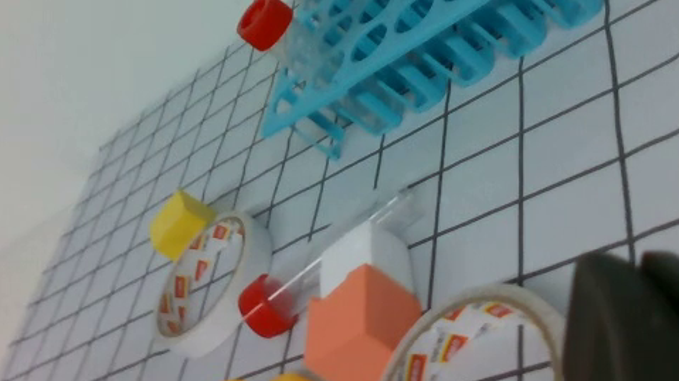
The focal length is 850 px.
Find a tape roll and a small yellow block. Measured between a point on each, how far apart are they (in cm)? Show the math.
Tape roll: pixel (196, 322), depth ≈ 53.0 cm
Small yellow block: pixel (183, 217), depth ≈ 56.9 cm
Gap in the image plane ≈ 6.0 cm
Depth gap = 56.9 − 53.0 = 3.9 cm
Straight-line distance = √(gap in the image plane² + depth gap²) = √(6.0² + 3.9²) = 7.2 cm
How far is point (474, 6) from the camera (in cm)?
38.7
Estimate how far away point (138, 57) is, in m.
0.856
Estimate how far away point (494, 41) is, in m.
0.418
